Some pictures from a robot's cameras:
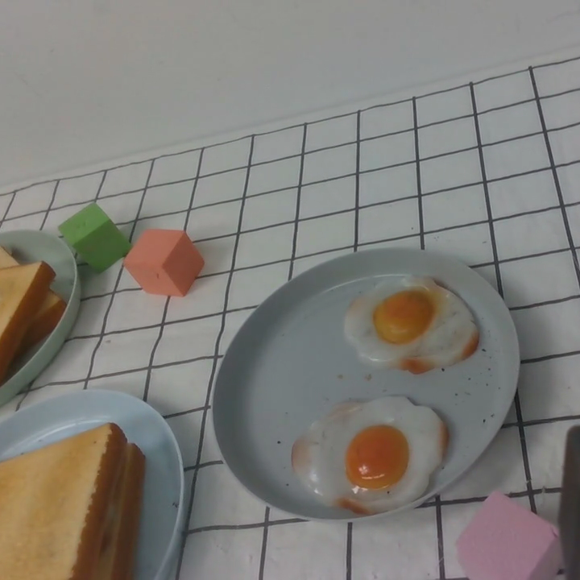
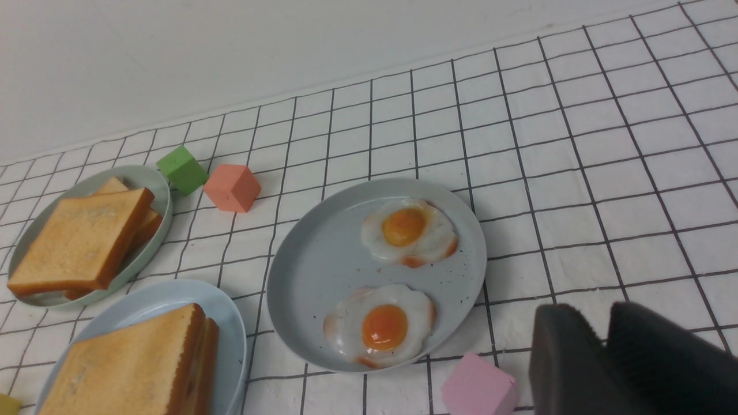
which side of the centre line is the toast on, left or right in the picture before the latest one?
left
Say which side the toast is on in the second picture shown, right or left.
left
